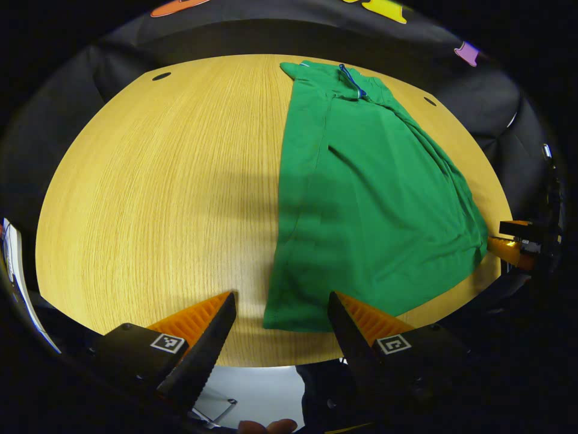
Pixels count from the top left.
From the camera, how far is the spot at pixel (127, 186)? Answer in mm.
about 160 millimeters
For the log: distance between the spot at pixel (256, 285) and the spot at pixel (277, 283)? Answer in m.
about 0.018 meters
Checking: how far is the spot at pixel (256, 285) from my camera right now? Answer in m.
about 0.148 meters
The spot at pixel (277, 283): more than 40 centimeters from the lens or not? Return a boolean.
false
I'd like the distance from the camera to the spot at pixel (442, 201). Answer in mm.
about 209 millimeters
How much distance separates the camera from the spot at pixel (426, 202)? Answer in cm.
about 20.2 centimeters
